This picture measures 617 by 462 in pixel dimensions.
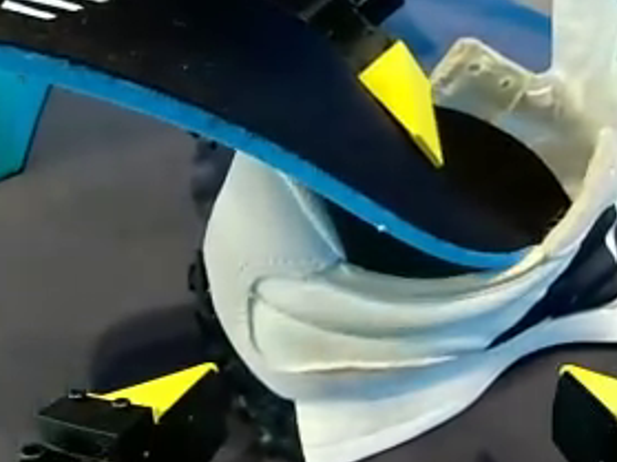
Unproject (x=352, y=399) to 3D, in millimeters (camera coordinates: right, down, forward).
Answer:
(13, 56, 147)

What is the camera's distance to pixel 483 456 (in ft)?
0.522

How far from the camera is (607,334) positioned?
0.176 m

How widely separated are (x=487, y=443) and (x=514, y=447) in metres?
0.011

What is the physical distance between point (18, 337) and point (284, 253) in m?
0.191

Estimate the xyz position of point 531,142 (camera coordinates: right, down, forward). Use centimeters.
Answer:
(9.5, -3.7, 18.1)

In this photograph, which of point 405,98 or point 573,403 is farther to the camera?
point 405,98

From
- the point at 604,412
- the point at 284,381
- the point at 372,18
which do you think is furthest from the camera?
the point at 372,18

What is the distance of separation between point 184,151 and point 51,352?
172 mm

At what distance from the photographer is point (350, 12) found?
18.0cm

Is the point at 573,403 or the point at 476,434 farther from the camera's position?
the point at 476,434

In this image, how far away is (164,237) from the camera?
10.30 inches

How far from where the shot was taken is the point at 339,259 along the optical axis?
111mm

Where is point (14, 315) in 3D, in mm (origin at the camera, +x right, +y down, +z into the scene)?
(-167, 49, 223)

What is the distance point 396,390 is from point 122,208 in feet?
0.688

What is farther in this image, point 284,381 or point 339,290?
point 284,381

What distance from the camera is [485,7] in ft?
1.827

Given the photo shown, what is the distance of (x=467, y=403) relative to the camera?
168mm

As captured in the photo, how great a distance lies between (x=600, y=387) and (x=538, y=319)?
7.4 centimetres

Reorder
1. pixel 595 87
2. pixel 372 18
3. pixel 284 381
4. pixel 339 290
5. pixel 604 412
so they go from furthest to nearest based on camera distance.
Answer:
pixel 372 18 → pixel 595 87 → pixel 284 381 → pixel 339 290 → pixel 604 412

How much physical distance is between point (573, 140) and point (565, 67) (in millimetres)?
33

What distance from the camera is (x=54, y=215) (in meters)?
0.282

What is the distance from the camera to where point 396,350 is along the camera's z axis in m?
0.129
